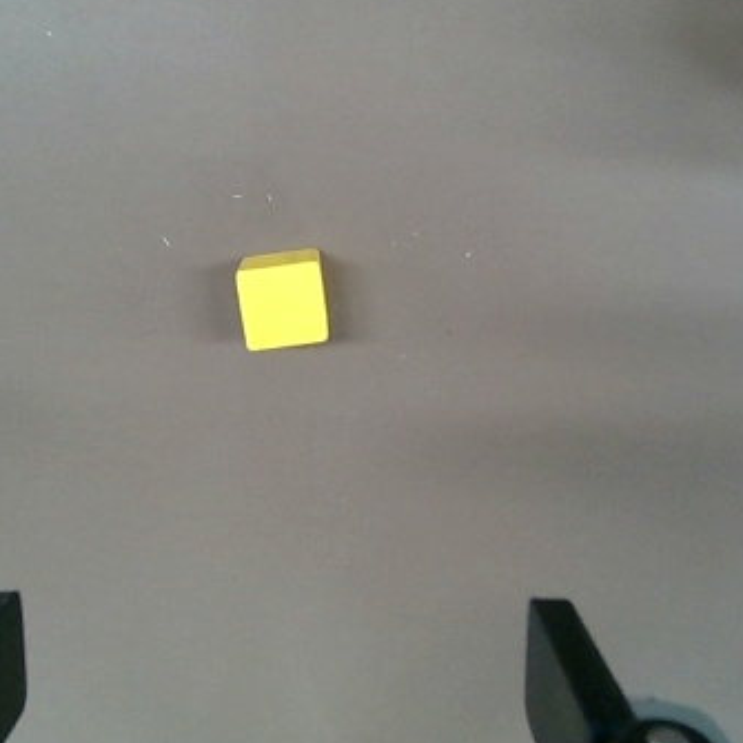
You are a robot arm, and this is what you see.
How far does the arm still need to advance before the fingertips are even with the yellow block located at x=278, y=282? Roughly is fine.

35 cm

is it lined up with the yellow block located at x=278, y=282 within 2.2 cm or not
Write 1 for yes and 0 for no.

0

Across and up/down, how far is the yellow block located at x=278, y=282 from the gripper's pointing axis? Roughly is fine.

left: 2 cm; up: 3 cm

